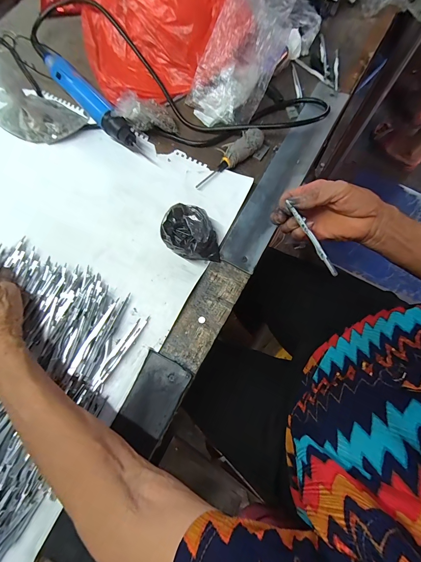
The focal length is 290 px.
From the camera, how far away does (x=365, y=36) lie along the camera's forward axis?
0.490m

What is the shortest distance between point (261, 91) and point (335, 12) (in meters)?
0.256

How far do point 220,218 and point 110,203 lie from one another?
15.7 centimetres

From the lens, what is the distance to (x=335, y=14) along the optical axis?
0.509 metres

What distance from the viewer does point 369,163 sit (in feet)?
4.018

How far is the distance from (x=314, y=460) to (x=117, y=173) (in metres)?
0.412

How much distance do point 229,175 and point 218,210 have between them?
56mm

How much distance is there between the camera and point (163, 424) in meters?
0.307

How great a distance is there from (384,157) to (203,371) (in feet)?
4.005

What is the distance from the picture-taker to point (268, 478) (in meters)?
0.382

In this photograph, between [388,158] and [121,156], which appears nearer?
[121,156]

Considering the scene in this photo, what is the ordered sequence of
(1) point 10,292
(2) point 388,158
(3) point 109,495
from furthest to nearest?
1. (2) point 388,158
2. (1) point 10,292
3. (3) point 109,495

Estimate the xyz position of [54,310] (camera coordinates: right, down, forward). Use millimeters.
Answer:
(-185, 35, 337)

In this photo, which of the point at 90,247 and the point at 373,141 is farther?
the point at 373,141

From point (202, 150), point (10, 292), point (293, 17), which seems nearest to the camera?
point (10, 292)

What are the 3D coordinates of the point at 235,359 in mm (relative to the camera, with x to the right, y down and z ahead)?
(46, 145, 528)

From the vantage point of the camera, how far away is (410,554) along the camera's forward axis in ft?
0.400

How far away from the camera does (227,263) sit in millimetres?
371

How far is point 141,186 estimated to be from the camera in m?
0.409

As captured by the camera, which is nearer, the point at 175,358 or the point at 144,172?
the point at 175,358

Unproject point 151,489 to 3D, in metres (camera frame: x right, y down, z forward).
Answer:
(-0.043, 0.151, 0.206)

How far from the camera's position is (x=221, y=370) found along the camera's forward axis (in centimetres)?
51.3

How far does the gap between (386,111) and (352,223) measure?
1.340 meters
